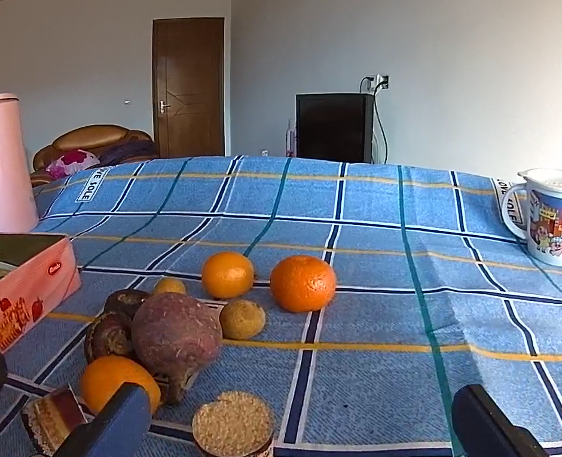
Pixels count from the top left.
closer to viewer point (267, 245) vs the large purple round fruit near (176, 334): The large purple round fruit near (176, 334).
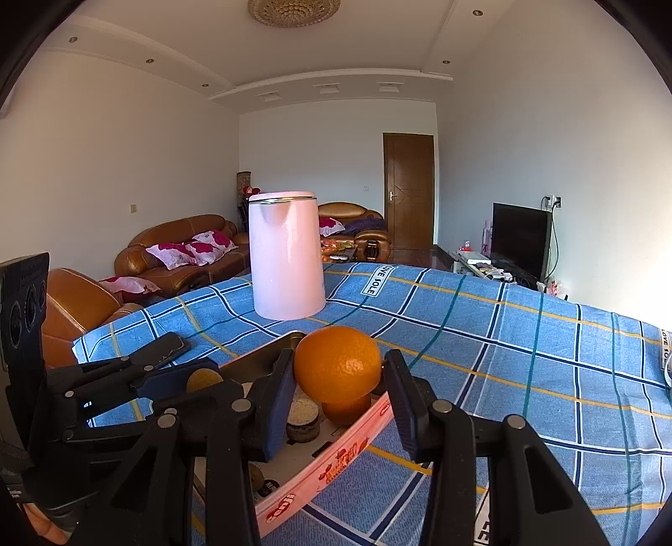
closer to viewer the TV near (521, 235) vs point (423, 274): Point (423, 274).
